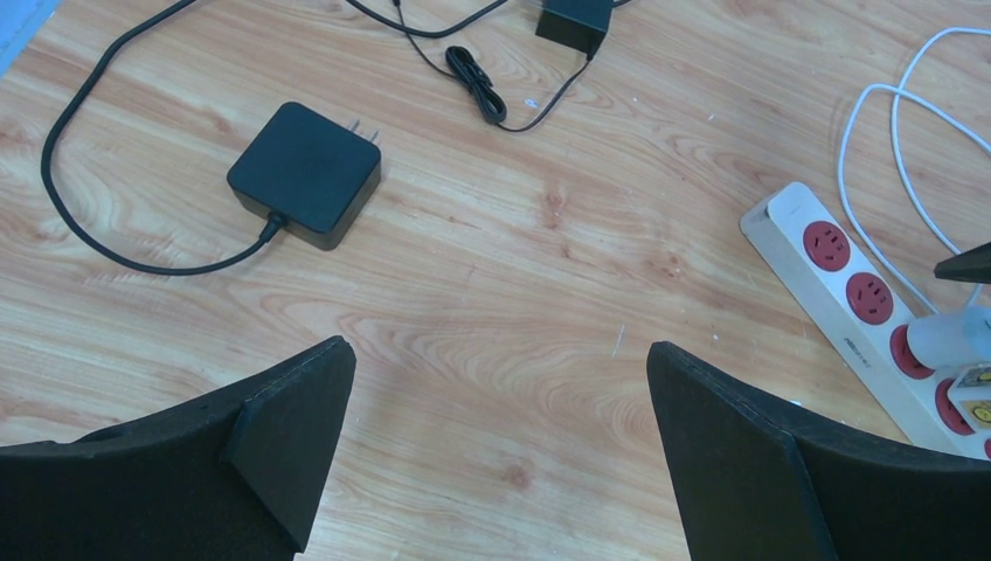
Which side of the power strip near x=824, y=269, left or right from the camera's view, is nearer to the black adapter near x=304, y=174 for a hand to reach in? left
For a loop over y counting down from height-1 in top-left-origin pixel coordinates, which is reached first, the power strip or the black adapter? the power strip
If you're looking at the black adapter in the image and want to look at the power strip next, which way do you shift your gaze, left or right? right
